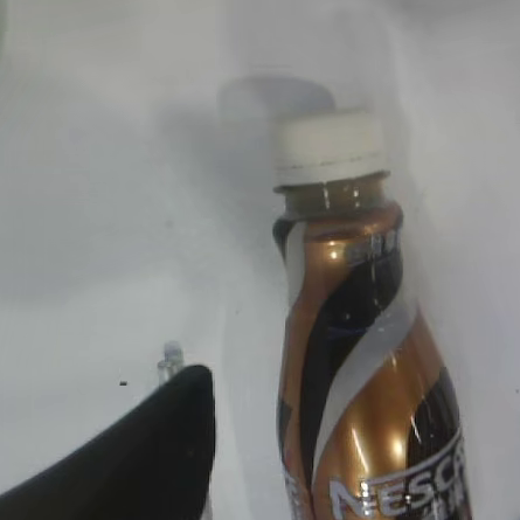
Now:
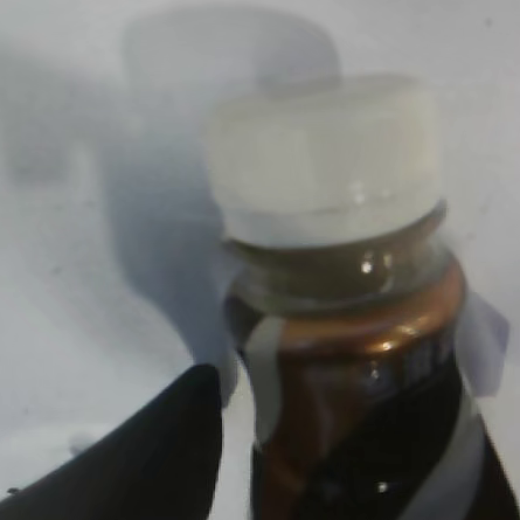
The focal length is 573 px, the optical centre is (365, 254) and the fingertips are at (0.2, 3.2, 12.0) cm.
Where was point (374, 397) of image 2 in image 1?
[352, 263]
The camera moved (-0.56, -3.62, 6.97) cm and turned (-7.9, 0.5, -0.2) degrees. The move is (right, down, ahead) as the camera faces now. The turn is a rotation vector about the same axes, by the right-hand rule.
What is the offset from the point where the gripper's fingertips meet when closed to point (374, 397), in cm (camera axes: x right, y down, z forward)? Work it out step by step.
Same point in image 1: (352, 263)
Lens distortion: small
With the camera's turn undone = (352, 263) rotated by (7.9, -0.5, 0.2) degrees = (347, 184)
Shift in y = 184 - 397 = -213 px
Pixels from centre = 184 - 254 = -70 px
Depth = (focal length * move down - pixels from centre * move ahead) / shift = (573 * (-3.62) - (-70) * 6.97) / (-213) = (-2074.26 - (-487.9)) / (-213) = -1586.36 / (-213) = 7.4 cm
Right of the camera = (x - centre x) * depth / focal length = (374 - 365) * 7.4 / 573 = 0.1 cm
Down from the camera = (y - centre y) * depth / focal length = (397 - 254) * 7.4 / 573 = 1.8 cm
Offset = (right, down, depth) - fingertips = (0.1, 1.8, 7.4) - (0.2, 3.2, 12.0) = (-0.1, -1.4, -4.6) cm
Between the fingers? no
